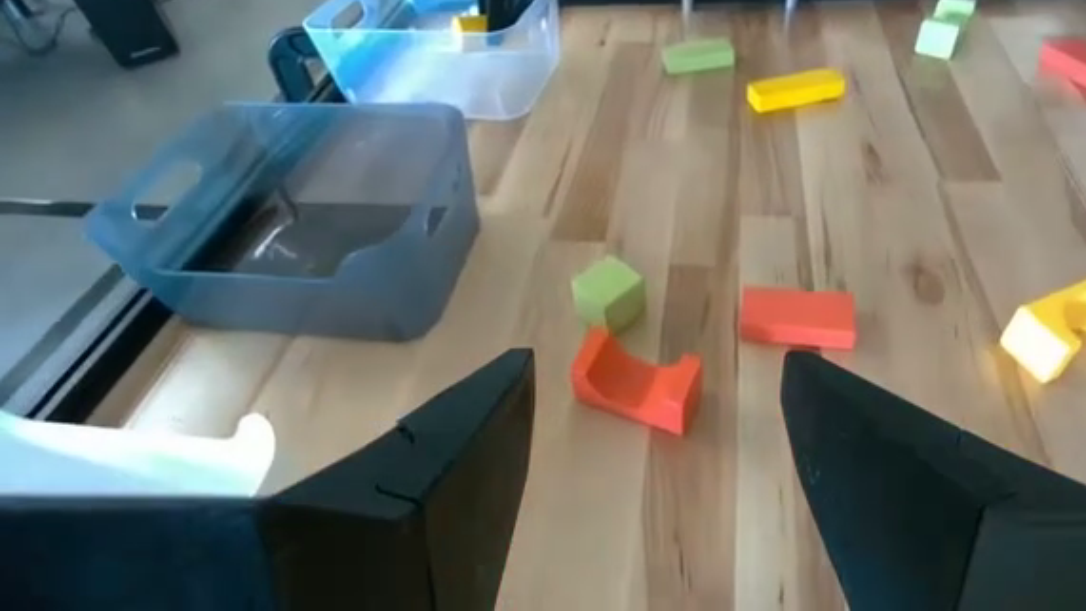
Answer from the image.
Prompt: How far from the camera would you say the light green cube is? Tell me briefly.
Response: I'd estimate 34.4 cm.

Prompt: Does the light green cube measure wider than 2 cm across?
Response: Yes.

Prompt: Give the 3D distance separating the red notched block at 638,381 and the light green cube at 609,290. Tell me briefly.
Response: Somewhere around 5.5 cm.

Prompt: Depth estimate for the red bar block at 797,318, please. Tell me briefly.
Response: About 33.4 cm from the camera.

